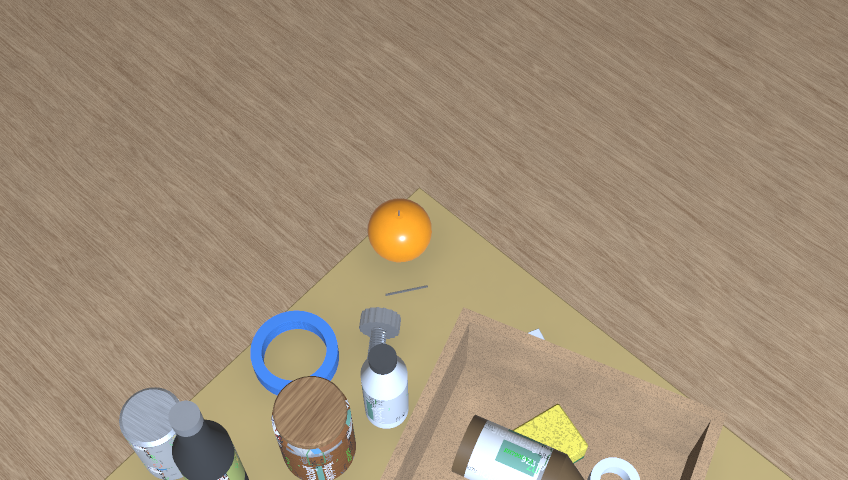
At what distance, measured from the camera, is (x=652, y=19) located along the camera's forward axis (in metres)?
2.449

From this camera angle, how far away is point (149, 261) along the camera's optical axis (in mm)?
2163

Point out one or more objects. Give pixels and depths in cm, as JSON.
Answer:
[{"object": "can", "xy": [151, 430], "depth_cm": 116.9}]

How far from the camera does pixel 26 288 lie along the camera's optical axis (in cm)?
213.5

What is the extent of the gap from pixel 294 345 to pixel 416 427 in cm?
23.9

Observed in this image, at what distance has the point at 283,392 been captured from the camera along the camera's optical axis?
118.6 centimetres

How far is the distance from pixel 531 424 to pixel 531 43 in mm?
1324

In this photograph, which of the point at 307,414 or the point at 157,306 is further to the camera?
the point at 157,306

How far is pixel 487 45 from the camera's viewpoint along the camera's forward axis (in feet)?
7.924

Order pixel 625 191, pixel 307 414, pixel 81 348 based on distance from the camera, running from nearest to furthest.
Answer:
1. pixel 307 414
2. pixel 81 348
3. pixel 625 191

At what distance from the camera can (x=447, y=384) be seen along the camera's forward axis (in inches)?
49.25

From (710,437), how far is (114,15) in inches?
69.18

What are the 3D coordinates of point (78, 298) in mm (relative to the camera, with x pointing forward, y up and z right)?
(2125, -110, -650)

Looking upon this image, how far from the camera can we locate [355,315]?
1.367 metres

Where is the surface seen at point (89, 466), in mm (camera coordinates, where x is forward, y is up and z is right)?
(1967, -395, -583)

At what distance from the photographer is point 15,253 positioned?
2172 mm

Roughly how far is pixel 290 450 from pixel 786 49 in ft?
5.430

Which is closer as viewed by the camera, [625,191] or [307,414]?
[307,414]
